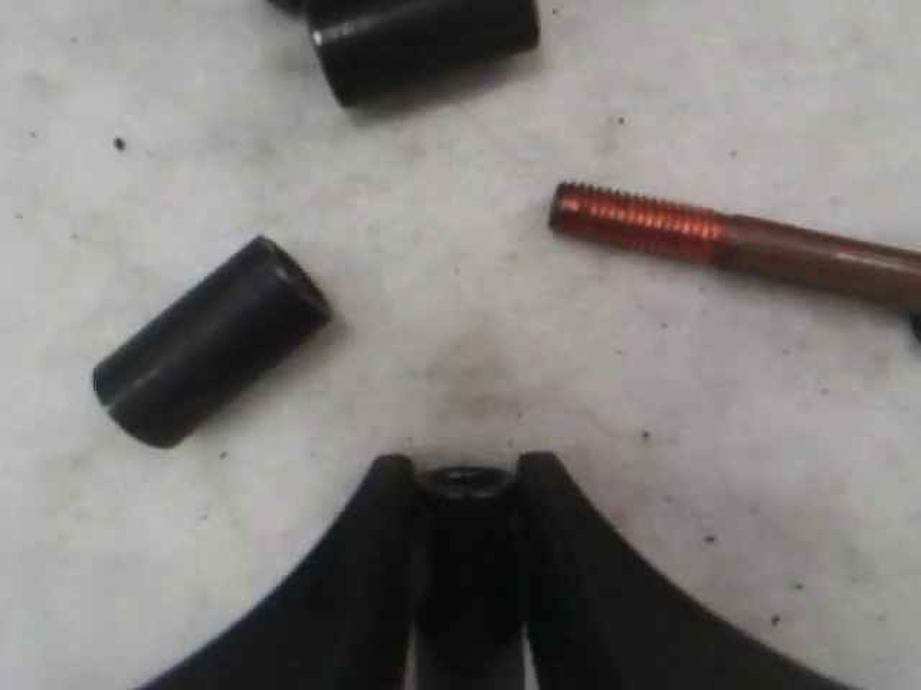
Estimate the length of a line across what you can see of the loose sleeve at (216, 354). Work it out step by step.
Actual size ≈ 1.6 cm
Edges: (174, 302), (243, 388)
Apparent size = √((243 - 174)² + (388 - 302)²) = 110 px
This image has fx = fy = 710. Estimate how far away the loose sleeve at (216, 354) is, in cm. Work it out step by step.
Depth = focal length · actual size / apparent size = 710 · 1.6 / 110 = 10.3 cm
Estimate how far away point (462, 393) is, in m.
0.11
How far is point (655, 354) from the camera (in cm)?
10.9
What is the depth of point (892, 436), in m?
0.11
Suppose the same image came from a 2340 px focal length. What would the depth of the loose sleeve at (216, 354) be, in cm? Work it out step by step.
Depth = focal length · actual size / apparent size = 2340 · 1.6 / 110 = 34.0 cm
